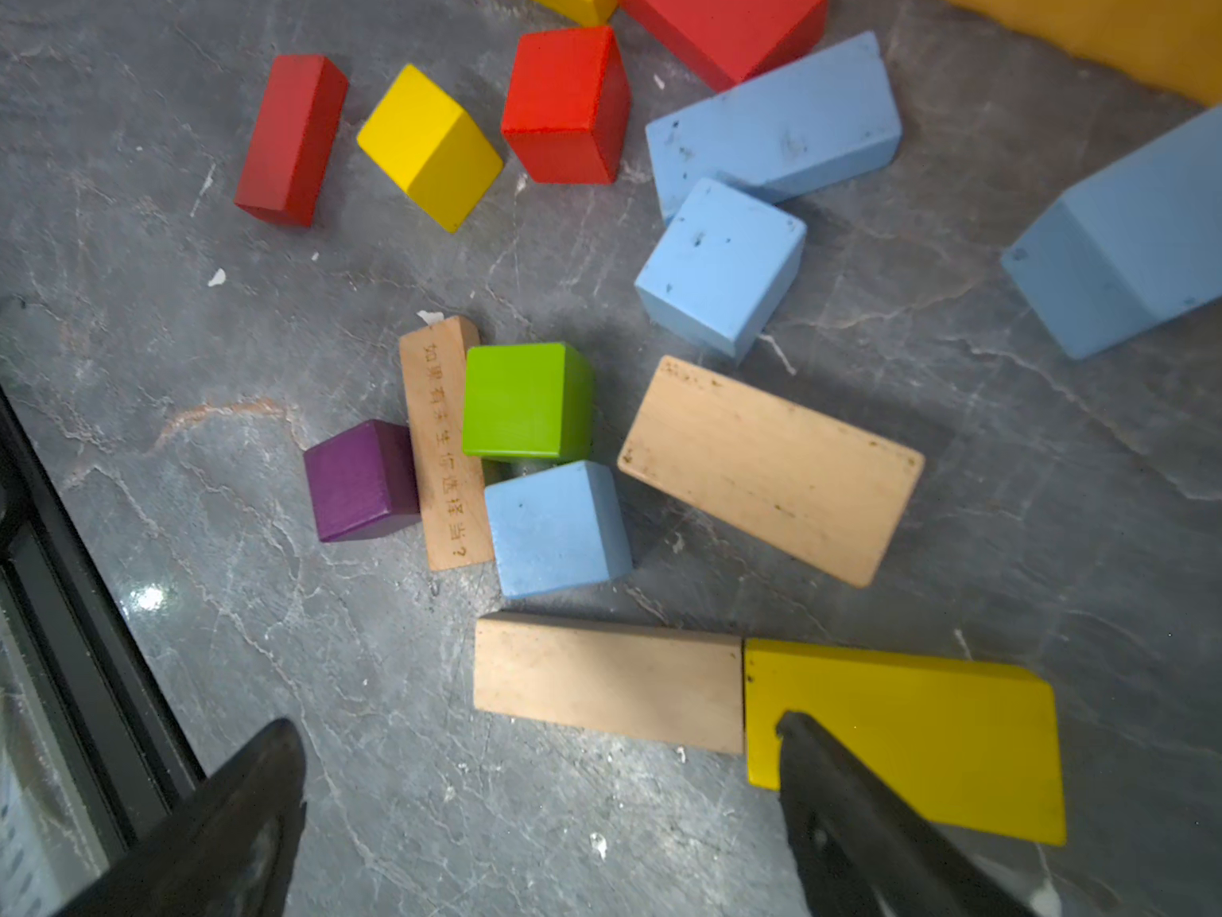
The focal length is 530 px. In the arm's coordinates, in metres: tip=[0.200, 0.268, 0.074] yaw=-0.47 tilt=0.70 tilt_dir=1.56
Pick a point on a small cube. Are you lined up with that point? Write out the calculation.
Small cube: at (557, 527)
Spot straight below the gripper: (611, 669)
Gap right in the image ≈ -0.010 m
Gap up in the image ≈ 0.035 m
Image right, in the arm's axes = (cos(yaw), sin(yaw)) = (cos(-0.47), sin(-0.47)) = (0.892, -0.453)
Image up, in the arm's axes = (-sin(yaw), cos(yaw)) = (0.453, 0.892)
Move = gap right × image right + gap up × image up = -0.010 × (0.892, -0.453) + 0.035 × (0.453, 0.892) = (0.007, 0.036) m
Goal = tip + move = (0.200, 0.268) + (0.007, 0.036) = (0.207, 0.304) m
Length of the move = √(0.007² + 0.036²) = 0.037 m
Lined up (within 0.02 m)? 0.037 ≥ 0.02, so no
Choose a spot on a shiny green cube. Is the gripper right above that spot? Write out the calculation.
Shiny green cube: at (525, 382)
Spot straight below the gripper: (611, 669)
Gap right in the image ≈ -0.018 m
Gap up in the image ≈ 0.071 m
Image right, in the arm's axes = (cos(yaw), sin(yaw)) = (cos(-0.47), sin(-0.47)) = (0.892, -0.453)
Image up, in the arm's axes = (-sin(yaw), cos(yaw)) = (0.453, 0.892)
Move = gap right × image right + gap up × image up = -0.018 × (0.892, -0.453) + 0.071 × (0.453, 0.892) = (0.016, 0.071) m
Goal = tip + move = (0.200, 0.268) + (0.016, 0.071) = (0.216, 0.339) m
Length of the move = √(0.016² + 0.071²) = 0.073 m
Lined up (within 0.02 m)? 0.073 ≥ 0.02, so no
